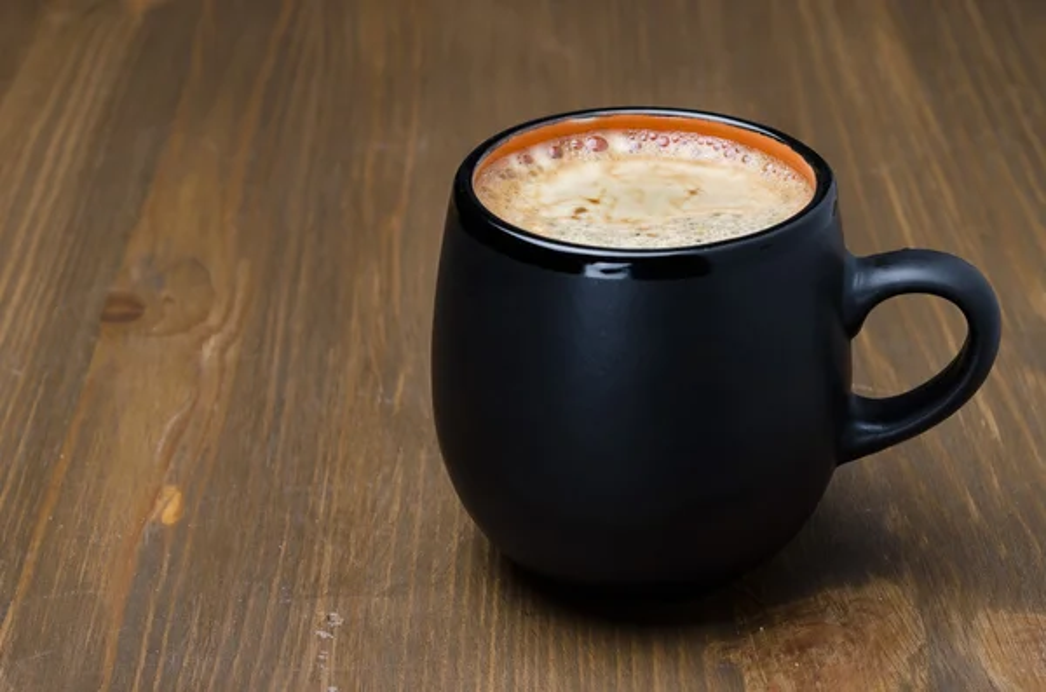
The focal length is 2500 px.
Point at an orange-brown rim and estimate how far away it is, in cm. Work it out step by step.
Position in the image: (651, 124)
Edges: (487, 152), (811, 166)
Apparent size = sqrt((811 - 487)^2 + (166 - 152)^2) = 324 px
Actual size ≈ 7.7 cm
Distance = focal length * actual size / apparent size = 2500 * 7.7 / 324 = 59.4 cm
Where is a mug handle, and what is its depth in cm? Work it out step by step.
Position in the image: (949, 380)
Edges: (891, 445), (942, 253)
Apparent size = sqrt((942 - 891)^2 + (445 - 253)^2) = 199 px
Actual size ≈ 4.5 cm
Distance = focal length * actual size / apparent size = 2500 * 4.5 / 199 = 56.5 cm
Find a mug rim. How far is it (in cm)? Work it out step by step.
Position in the image: (635, 253)
Edges: (457, 201), (834, 187)
Apparent size = sqrt((834 - 457)^2 + (201 - 187)^2) = 377 px
Actual size ≈ 8.2 cm
Distance = focal length * actual size / apparent size = 2500 * 8.2 / 377 = 54.4 cm
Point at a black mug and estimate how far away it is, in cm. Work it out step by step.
Position in the image: (668, 375)
Edges: (438, 412), (998, 323)
Apparent size = sqrt((998 - 438)^2 + (412 - 323)^2) = 567 px
Actual size ≈ 12.4 cm
Distance = focal length * actual size / apparent size = 2500 * 12.4 / 567 = 54.7 cm
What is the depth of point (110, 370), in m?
0.696
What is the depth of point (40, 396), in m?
0.682
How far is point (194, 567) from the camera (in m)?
0.603
